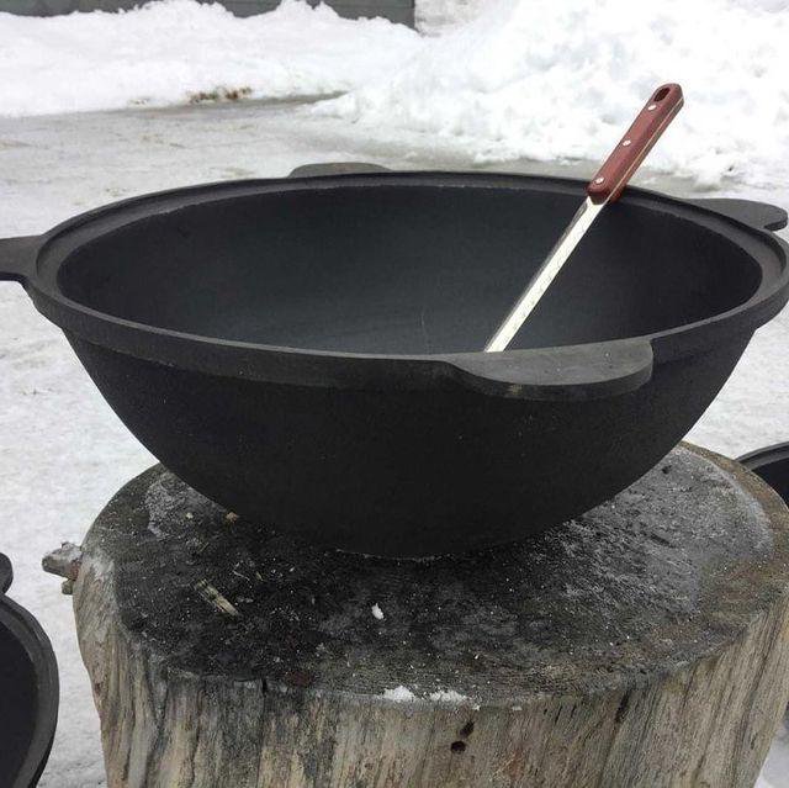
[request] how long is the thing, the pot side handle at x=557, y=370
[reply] approximately 9.9 cm
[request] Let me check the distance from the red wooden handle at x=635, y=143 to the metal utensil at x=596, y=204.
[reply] approximately 5.2 cm
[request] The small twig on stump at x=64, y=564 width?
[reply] approximately 2.7 cm
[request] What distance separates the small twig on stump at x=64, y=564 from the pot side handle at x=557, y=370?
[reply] approximately 45.3 cm
